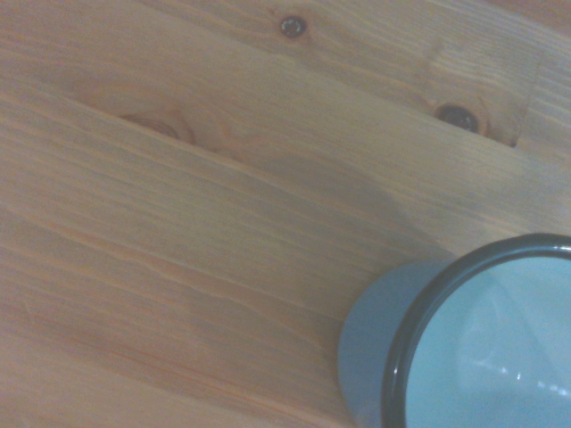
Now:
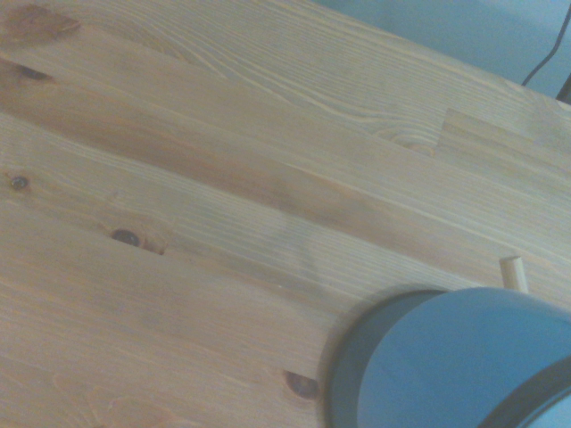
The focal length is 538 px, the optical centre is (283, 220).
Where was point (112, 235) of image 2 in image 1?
[438, 114]
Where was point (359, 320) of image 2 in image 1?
out of view
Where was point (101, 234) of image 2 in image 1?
[421, 111]
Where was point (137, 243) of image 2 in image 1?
[476, 128]
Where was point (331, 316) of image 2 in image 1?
out of view
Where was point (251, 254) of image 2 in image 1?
out of view
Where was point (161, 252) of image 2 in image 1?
[513, 143]
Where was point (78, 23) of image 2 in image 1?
out of view
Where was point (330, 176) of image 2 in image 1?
out of view
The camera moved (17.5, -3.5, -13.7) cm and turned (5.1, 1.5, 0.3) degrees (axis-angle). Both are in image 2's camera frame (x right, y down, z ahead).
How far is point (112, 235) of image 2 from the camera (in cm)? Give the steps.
Match in image 1: (438, 114)
Lens distortion: small
Without the rotation = (438, 114) rotated by (-5.1, -1.5, -0.3) degrees = (420, 163)
Disparity in x = 420 - 112 = 308 px
Pixels from centre = 420 - 283 = 137 px
Depth = (focal length · move right - pixels from centre · move ahead) / disparity = (538 · 17.5 - 137 · (-13.7)) / 308 = (9415 - (-1876.9)) / 308 = 11291.9 / 308 = 36.7 cm
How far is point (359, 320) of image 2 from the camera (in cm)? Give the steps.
Match in image 1: out of view, so can't triangulate
Depth ≈ 38.6 cm
